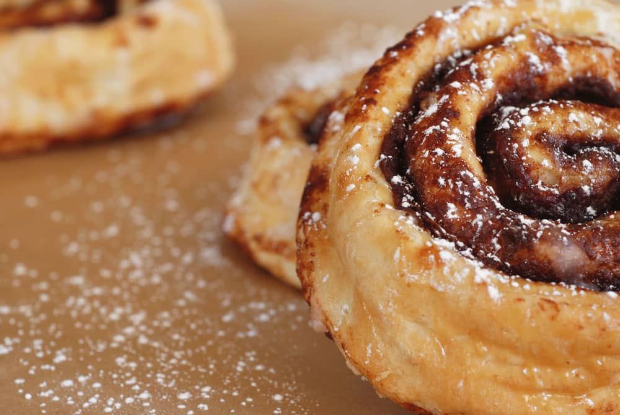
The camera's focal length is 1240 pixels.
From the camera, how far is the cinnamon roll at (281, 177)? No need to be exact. 24 centimeters
